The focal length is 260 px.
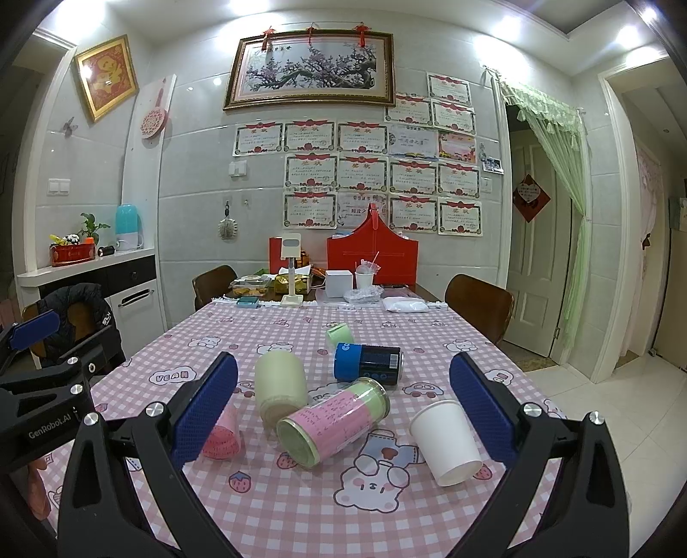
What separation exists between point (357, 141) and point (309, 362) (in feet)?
3.868

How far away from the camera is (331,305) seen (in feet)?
2.860

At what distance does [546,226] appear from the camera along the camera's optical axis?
1717mm

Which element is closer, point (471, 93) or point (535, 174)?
point (471, 93)

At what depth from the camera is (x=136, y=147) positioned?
46.04 inches

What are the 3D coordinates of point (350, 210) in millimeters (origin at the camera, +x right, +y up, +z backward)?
(40, 354, -1335)

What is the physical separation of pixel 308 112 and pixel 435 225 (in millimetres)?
930

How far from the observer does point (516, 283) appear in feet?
6.789

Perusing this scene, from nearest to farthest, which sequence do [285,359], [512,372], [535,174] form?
[285,359]
[512,372]
[535,174]

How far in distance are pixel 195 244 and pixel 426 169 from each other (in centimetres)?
135.9

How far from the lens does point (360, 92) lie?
118.9 centimetres

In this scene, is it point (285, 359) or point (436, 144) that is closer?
point (285, 359)

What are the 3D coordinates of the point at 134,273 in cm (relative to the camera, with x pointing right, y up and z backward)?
(-115.5, 3.3, -113.8)

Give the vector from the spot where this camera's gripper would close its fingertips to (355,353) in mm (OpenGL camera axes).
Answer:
(20, -86, -296)

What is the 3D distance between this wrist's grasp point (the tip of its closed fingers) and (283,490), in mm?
215

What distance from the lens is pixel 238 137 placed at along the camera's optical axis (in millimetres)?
1241

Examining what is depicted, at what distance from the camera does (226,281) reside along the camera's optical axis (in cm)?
110.8

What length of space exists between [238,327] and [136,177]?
1418 millimetres

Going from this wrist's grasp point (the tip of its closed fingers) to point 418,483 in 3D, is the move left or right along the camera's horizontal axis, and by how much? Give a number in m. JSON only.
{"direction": "right", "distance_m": 0.083}

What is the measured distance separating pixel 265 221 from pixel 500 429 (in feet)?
4.587

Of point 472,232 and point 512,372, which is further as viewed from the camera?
point 472,232

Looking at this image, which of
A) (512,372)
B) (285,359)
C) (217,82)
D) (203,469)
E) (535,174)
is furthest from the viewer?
(535,174)

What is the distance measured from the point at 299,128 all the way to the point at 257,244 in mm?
674

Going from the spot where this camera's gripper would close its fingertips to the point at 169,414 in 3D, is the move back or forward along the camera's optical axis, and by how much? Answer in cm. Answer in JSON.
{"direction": "back", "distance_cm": 6.6}

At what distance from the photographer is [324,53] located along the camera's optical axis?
3.702ft

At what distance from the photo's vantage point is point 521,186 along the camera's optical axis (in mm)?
1886

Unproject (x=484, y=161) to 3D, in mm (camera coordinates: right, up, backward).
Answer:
(828, 692, -1283)
